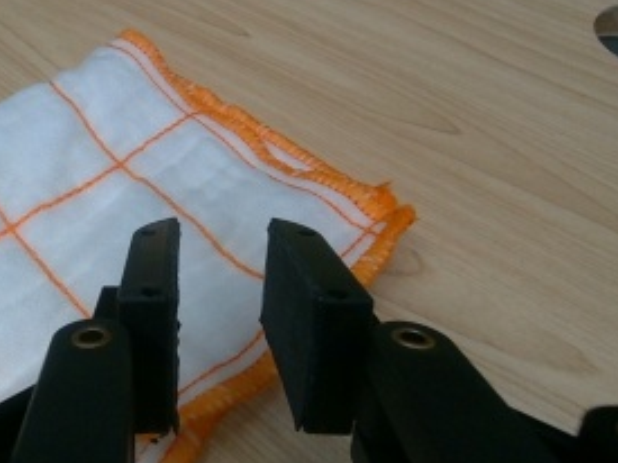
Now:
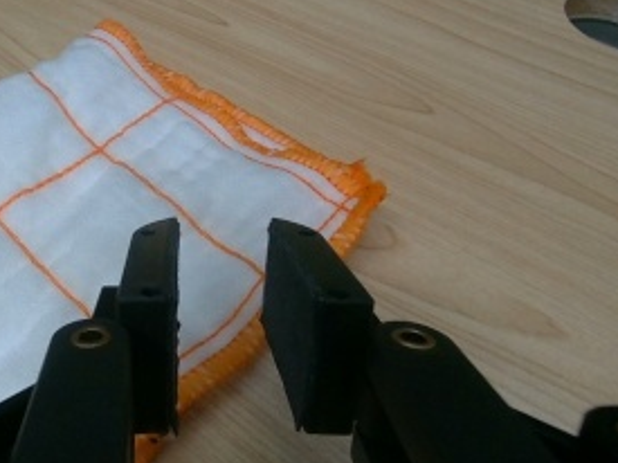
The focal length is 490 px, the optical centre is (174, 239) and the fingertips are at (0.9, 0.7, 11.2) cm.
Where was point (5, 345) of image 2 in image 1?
[21, 363]
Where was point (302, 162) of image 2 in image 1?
[328, 185]
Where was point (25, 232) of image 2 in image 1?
[44, 248]
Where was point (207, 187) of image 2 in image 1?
[231, 207]
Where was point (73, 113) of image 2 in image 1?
[93, 126]
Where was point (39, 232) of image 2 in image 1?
[58, 249]
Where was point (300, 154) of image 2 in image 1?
[326, 176]
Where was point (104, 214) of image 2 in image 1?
[124, 232]
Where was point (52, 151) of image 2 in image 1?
[72, 165]
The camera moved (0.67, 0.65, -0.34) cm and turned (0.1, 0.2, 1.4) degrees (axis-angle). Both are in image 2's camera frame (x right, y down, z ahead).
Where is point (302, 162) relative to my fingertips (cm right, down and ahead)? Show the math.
Same point in image 1: (328, 185)
Lens distortion: small
Without the rotation = (328, 185) rotated by (-0.1, -0.2, -1.4) degrees = (325, 182)
Disparity in x = 325 - 302 = 23 px
Pixels from centre = 325 - 174 = 151 px
Depth = (focal length * move right - pixels from centre * move ahead) / disparity = (490 * 0.67 - 151 * (-0.34)) / 23 = (328.3 - (-51.34)) / 23 = 379.64 / 23 = 16.5 cm
Right of the camera = (x - centre x) * depth / focal length = (302 - 174) * 16.5 / 490 = 4.3 cm
Down from the camera = (y - centre y) * depth / focal length = (162 - 239) * 16.5 / 490 = -2.6 cm
From the fingertips = (right, down, depth) - fingertips = (4.3, -2.6, 16.5) - (0.9, 0.7, 11.2) = (3.4, -3.3, 5.3) cm
Between the fingers? no
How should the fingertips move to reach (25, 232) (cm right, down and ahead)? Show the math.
Same point in image 1: (44, 248)
Lens distortion: small
Without the rotation = (44, 248) rotated by (-0.1, -0.2, -1.4) degrees = (42, 252)
Disparity in y = 252 - 232 = 20 px
Pixels from centre = 252 - 239 = 13 px
Depth = (focal length * move down - pixels from centre * move ahead) / disparity = (490 * 0.65 - 13 * (-0.34)) / 20 = (318.5 - (-4.42)) / 20 = 322.92 / 20 = 16.1 cm
Right of the camera = (x - centre x) * depth / focal length = (25 - 174) * 16.1 / 490 = -4.9 cm
Down from the camera = (y - centre y) * depth / focal length = (232 - 239) * 16.1 / 490 = -0.2 cm
From the fingertips = (right, down, depth) - fingertips = (-4.9, -0.2, 16.1) - (0.9, 0.7, 11.2) = (-5.8, -0.9, 4.9) cm
Between the fingers? no
